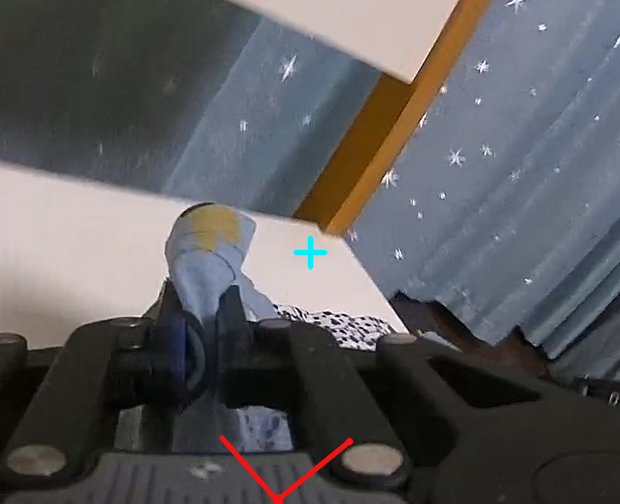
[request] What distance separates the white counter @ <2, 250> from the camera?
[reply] approx. 26.8 cm
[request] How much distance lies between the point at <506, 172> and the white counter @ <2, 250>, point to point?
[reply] approx. 105.4 cm
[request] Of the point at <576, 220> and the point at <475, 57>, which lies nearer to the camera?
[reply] the point at <475, 57>
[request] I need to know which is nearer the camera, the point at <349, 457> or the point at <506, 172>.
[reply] the point at <349, 457>
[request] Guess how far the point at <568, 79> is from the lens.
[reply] approx. 99.9 cm
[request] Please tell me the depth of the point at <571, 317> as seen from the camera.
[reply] approx. 165.9 cm
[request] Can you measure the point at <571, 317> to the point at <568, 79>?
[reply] approx. 90.4 cm
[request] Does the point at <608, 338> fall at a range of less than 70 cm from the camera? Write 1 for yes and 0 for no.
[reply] 0
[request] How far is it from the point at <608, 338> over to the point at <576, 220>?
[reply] approx. 50.0 cm
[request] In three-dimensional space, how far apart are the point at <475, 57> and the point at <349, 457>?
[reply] approx. 91.2 cm
